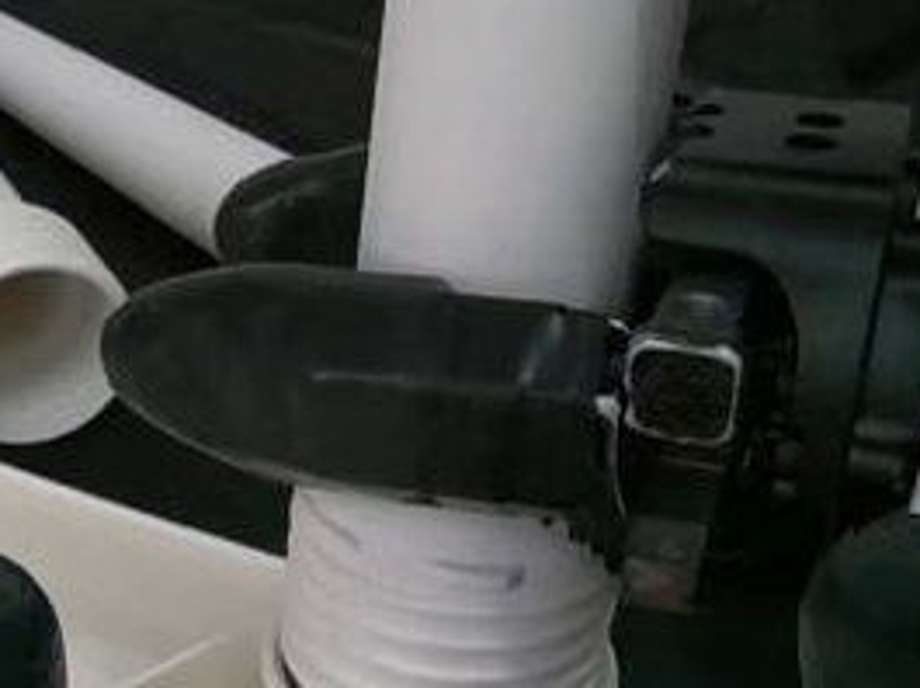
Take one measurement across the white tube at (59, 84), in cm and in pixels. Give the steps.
Actual size ≈ 3.3 cm
Endpoints: (35, 131), (79, 48)
Apparent size = √((79 − 35)² + (131 − 48)²) = 94 px
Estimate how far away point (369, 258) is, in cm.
17.9
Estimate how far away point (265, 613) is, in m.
0.230
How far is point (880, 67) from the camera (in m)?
0.139
